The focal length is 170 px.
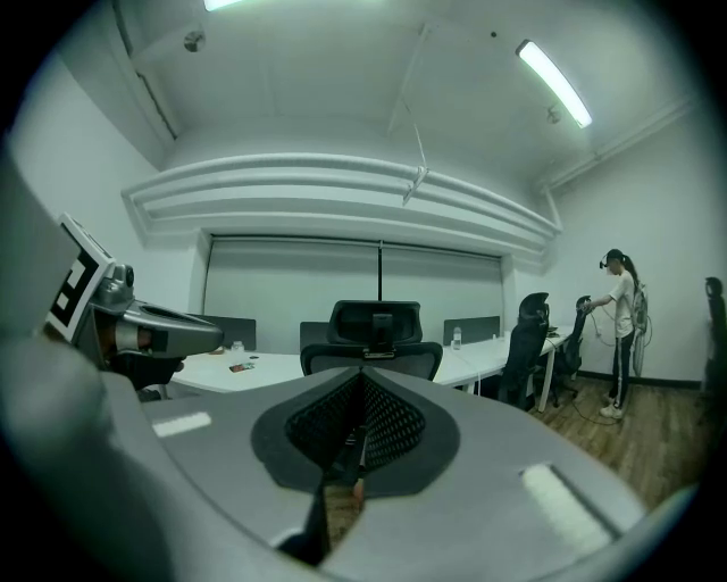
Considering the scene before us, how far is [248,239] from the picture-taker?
54.77 inches

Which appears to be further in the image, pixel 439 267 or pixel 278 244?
pixel 439 267

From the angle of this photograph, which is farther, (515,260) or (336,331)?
(515,260)

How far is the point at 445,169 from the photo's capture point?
5.317 ft

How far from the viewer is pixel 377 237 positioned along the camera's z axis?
1570 millimetres

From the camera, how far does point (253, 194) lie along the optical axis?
1.170 metres

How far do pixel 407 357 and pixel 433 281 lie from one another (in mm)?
1307

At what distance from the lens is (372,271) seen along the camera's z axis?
1608 millimetres

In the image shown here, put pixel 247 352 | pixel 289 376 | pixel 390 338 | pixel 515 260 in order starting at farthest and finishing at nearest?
pixel 515 260 → pixel 247 352 → pixel 289 376 → pixel 390 338

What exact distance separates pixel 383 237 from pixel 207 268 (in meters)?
1.720

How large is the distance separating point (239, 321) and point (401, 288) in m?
1.396

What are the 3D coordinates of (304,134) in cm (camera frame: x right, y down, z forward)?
(-61.0, -156.8, 136.6)

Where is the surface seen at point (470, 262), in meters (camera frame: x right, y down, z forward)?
(1.238, -0.297, 1.806)

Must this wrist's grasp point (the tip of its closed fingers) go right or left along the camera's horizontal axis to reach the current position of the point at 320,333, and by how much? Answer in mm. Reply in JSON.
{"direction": "left", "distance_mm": 302}

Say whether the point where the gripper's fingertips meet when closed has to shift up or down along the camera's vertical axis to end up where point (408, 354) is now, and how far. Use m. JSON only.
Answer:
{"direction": "down", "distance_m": 0.172}

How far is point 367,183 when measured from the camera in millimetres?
1105

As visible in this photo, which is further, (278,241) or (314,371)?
(278,241)

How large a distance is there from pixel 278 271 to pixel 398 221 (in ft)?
3.874

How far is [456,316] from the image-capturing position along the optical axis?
168.8cm

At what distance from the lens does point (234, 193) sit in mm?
1141

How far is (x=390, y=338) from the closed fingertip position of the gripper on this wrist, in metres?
0.402

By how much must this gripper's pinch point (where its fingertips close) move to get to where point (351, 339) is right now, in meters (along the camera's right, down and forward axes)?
(-0.036, 0.119, 0.450)

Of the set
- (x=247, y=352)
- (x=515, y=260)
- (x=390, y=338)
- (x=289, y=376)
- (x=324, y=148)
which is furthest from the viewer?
(x=515, y=260)

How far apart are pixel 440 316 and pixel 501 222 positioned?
1336 millimetres

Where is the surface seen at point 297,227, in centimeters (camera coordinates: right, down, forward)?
(-58.1, -51.3, 138.1)

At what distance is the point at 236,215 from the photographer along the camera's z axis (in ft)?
4.102

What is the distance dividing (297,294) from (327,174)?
0.997 metres
